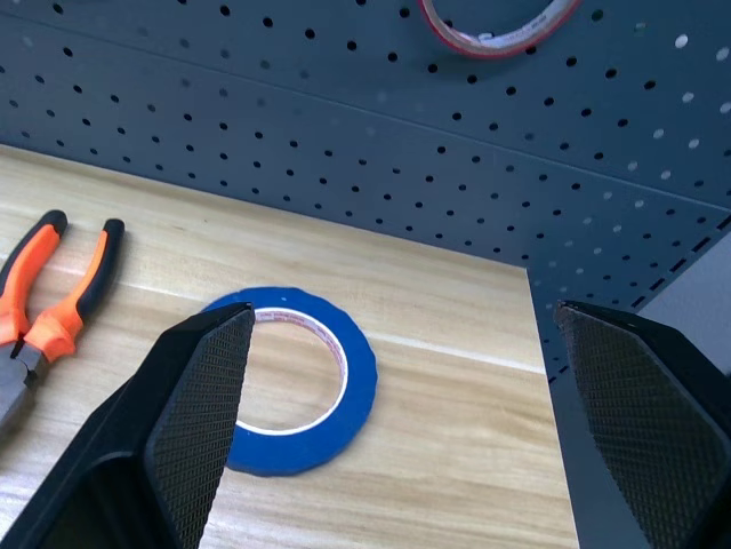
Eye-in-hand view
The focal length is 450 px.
distance camera point <536, 119>
(in cm) 27.0 cm
Would you say point <388, 206> sits under 80 cm away from the camera? Write 1 for yes and 0 for no. 1
How far off is point <342, 396> from whoever took this picture, in cm? 24.7 cm
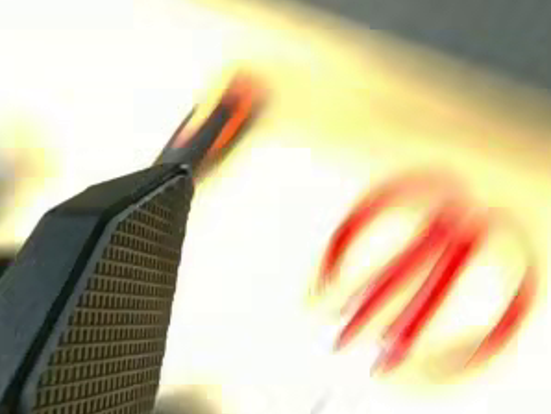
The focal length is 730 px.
distance camera point <293, 45>
(in cm) 43.6 cm
Would you say point <306, 78> sits under 80 cm away from the camera? Write 1 for yes and 0 for no. 1
How far off is point <500, 353> from whoever took this picture, in cm? 28.5 cm
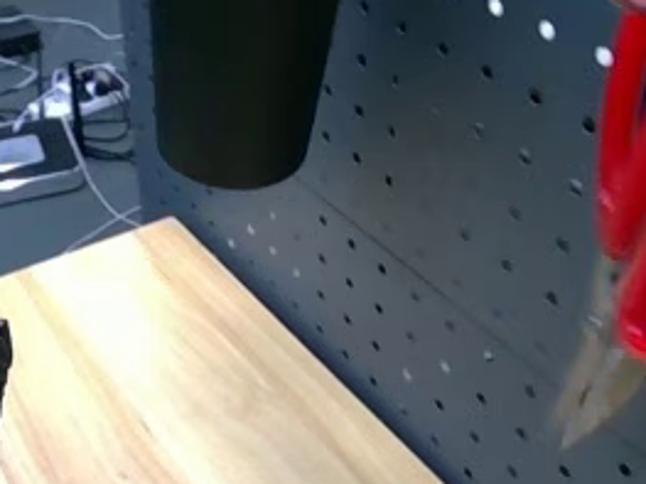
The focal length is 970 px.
distance camera point <399, 369>
(in cm) 47.4 cm
Would you say point <401, 33> sits under 70 cm away from the camera? Write 1 for yes and 0 for no. 1
How far off is point <352, 266> from whoever took this picture, in cm? 47.8 cm
